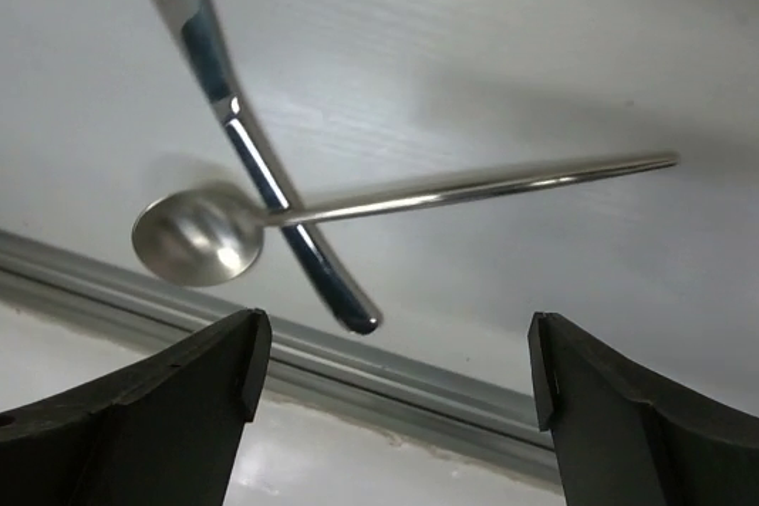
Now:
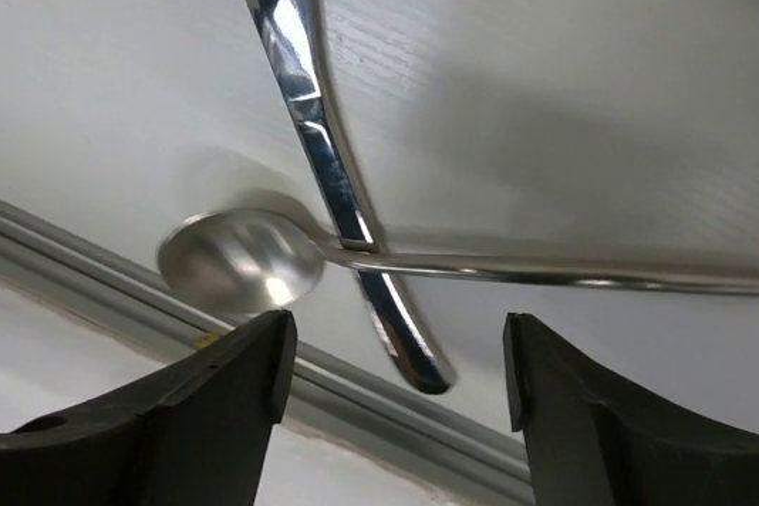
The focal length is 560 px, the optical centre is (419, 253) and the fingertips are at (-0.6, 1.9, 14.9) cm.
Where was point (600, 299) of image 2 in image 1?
[468, 211]
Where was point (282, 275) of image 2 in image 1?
[228, 242]
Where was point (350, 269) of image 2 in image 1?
[276, 228]
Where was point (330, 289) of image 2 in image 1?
[270, 254]
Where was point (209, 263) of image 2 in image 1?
[171, 239]
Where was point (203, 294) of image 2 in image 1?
[169, 265]
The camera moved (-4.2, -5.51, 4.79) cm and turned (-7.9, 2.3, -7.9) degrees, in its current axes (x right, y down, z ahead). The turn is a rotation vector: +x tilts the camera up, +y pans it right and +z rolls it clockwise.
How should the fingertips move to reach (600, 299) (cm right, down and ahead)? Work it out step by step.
In image 1: (468, 211)
Lens distortion: small
Without the rotation = (468, 211) rotated by (7.9, -2.3, 7.9) degrees = (457, 138)
Parallax in y = 138 − 299 = -161 px
Pixels from centre = 138 − 253 = -115 px
Depth = (focal length × move down − pixels from centre × move ahead) / parallax = (560 × (-5.51) − (-115) × 4.79) / (-161) = (-3085.6 − (-550.85)) / (-161) = -2534.75 / (-161) = 15.7 cm
Right of the camera = (x − centre x) × depth / focal length = (600 − 419) × 15.7 / 560 = 5.1 cm
Down from the camera = (y − centre y) × depth / focal length = (299 − 253) × 15.7 / 560 = 1.3 cm
Offset = (right, down, depth) − fingertips = (5.1, 1.3, 15.7) − (-0.6, 1.9, 14.9) = (5.7, -0.6, 0.8) cm
Between the fingers? no
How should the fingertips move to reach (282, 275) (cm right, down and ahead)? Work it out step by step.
In image 1: (228, 242)
Lens distortion: small
Without the rotation = (228, 242) rotated by (7.9, -2.3, 7.9) degrees = (208, 135)
Parallax in y = 135 − 275 = -140 px
Pixels from centre = 135 − 253 = -118 px
Depth = (focal length × move down − pixels from centre × move ahead) / parallax = (560 × (-5.51) − (-118) × 4.79) / (-140) = (-3085.6 − (-565.22)) / (-140) = -2520.38 / (-140) = 18.0 cm
Right of the camera = (x − centre x) × depth / focal length = (282 − 419) × 18.0 / 560 = -4.4 cm
Down from the camera = (y − centre y) × depth / focal length = (275 − 253) × 18.0 / 560 = 0.7 cm
Offset = (right, down, depth) − fingertips = (-4.4, 0.7, 18.0) − (-0.6, 1.9, 14.9) = (-3.8, -1.2, 3.1) cm
Between the fingers? no
